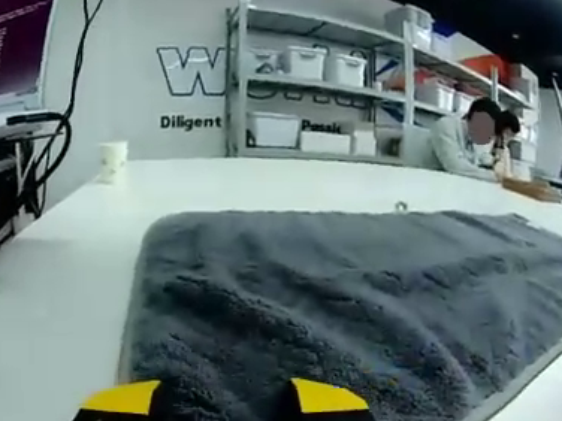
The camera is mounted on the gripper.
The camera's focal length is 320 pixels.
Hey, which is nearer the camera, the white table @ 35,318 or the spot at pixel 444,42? The white table @ 35,318
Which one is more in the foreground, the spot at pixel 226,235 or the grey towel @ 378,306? The grey towel @ 378,306
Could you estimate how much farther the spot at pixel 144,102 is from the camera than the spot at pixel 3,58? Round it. About 219 centimetres
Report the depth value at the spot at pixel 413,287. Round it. About 22 centimetres
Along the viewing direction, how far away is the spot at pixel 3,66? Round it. About 18 centimetres
